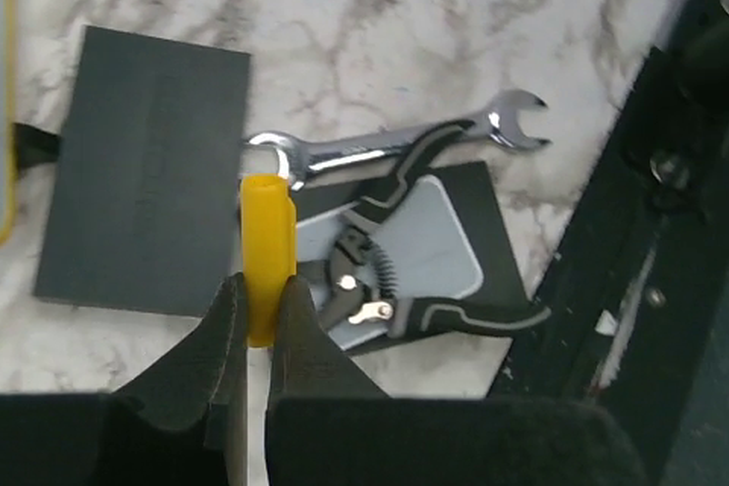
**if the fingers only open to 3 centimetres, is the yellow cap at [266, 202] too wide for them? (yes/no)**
No.

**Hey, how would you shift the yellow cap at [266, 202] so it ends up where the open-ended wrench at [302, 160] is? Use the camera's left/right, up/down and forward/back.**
Right: 1 centimetre, then up: 3 centimetres, then forward: 23 centimetres.

